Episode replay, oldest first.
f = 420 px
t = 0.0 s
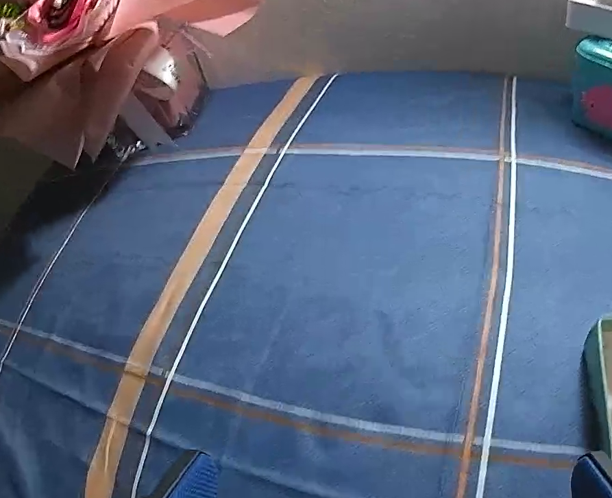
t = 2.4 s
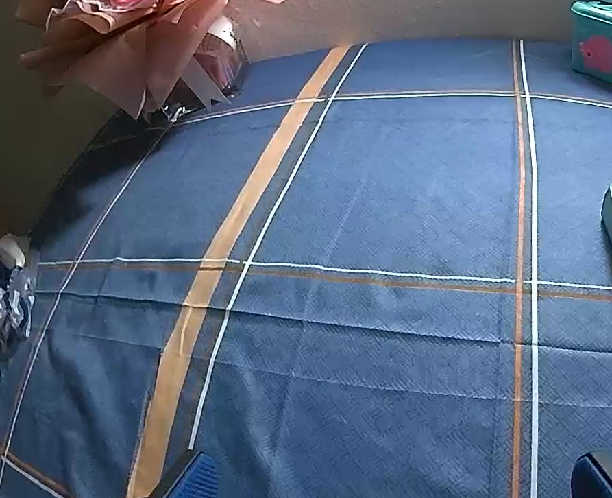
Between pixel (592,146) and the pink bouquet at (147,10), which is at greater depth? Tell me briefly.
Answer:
The pink bouquet at (147,10) is further away.
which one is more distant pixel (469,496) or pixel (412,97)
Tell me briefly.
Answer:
pixel (412,97)
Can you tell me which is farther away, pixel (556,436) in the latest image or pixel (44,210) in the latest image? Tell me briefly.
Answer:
Pixel (44,210) in the latest image is the farther one.
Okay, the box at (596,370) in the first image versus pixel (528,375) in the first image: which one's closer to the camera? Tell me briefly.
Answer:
That would be the box at (596,370) in the first image.
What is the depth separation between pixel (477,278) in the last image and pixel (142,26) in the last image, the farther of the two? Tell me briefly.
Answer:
Approximately 5.9in.
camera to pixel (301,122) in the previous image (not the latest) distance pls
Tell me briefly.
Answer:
Roughly 16.4in from the viewpoint.
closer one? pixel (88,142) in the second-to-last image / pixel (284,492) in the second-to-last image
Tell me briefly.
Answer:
Pixel (284,492) in the second-to-last image is nearer the lens.
